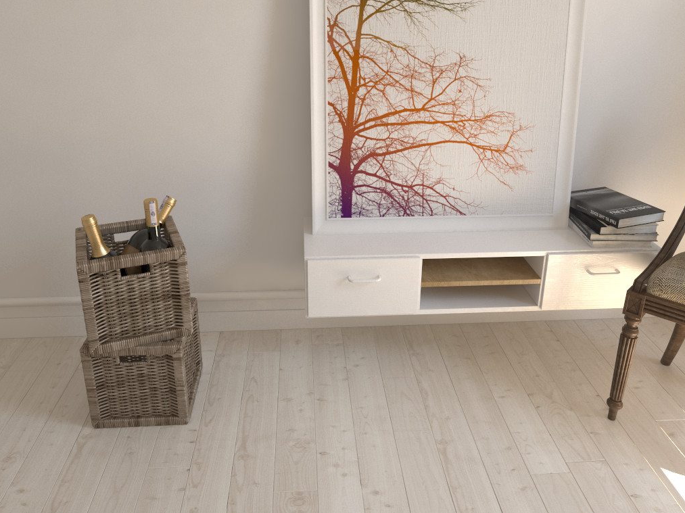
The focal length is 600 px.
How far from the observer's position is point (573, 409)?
187cm

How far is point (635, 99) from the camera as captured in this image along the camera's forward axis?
1.99 metres

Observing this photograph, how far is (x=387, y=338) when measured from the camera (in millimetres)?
2210

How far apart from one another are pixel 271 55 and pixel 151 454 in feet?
4.00

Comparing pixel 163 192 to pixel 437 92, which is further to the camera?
pixel 163 192

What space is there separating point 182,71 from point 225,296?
31.7 inches

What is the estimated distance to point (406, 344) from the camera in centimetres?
218

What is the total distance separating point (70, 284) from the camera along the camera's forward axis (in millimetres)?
2135

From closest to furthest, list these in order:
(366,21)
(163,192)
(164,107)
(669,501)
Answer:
(669,501)
(366,21)
(164,107)
(163,192)

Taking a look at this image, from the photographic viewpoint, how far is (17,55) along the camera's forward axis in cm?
179

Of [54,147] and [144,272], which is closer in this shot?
[144,272]

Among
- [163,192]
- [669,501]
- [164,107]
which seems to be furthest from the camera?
[163,192]

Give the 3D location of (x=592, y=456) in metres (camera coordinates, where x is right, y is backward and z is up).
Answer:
(0.69, -1.69, -0.54)

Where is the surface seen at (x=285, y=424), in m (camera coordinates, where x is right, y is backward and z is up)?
(-0.17, -1.80, -0.49)

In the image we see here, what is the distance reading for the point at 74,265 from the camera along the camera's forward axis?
2107 mm

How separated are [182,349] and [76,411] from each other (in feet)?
1.42

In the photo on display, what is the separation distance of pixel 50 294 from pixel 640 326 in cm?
218

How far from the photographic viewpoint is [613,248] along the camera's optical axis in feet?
6.10

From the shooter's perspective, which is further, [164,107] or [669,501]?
[164,107]

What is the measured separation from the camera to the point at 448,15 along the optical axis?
176cm

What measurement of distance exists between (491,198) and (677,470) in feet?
2.99

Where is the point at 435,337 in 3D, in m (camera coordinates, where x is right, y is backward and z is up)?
(0.34, -2.22, -0.29)

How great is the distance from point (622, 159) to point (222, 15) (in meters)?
1.45
